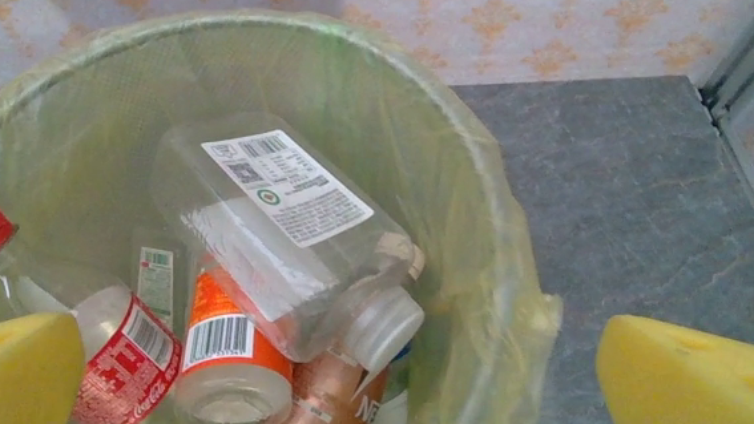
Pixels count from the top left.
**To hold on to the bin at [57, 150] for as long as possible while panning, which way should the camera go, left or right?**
left

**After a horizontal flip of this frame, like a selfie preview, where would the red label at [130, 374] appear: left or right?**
right

